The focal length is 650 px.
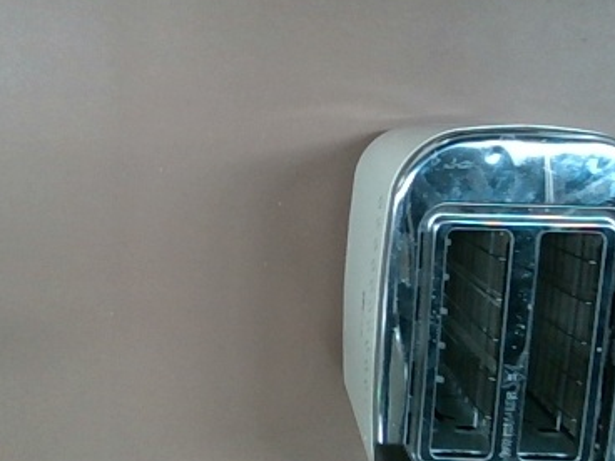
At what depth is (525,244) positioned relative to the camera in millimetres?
377

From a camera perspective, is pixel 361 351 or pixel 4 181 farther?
pixel 4 181

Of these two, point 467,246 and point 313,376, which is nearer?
point 467,246

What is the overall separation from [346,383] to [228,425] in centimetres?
12.2

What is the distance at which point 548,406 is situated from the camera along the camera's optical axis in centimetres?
43.6

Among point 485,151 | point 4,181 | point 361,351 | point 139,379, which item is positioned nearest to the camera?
point 485,151

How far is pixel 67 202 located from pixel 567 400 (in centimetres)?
40.1

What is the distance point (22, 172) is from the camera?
1.720 ft

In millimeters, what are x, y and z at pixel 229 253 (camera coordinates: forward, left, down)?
(549, 67, 19)

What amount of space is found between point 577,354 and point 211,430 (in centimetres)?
31.6

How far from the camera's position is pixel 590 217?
37.7cm

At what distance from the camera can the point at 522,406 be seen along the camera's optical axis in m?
0.392

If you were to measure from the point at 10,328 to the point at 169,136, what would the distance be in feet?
0.729

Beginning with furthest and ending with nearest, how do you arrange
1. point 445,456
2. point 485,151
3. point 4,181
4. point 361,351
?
point 4,181
point 361,351
point 445,456
point 485,151

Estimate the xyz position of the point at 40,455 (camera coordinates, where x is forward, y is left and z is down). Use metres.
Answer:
(0.567, 0.244, 0.206)

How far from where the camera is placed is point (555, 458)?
1.321 feet

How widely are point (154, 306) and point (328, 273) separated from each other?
15.3 cm

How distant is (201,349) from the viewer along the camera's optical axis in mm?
562

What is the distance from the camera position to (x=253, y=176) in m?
0.539

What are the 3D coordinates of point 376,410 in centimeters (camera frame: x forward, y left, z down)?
(39.5, -4.0, 10.8)

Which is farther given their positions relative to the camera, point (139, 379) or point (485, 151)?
point (139, 379)

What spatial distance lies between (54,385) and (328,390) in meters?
0.244

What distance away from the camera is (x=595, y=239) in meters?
0.389
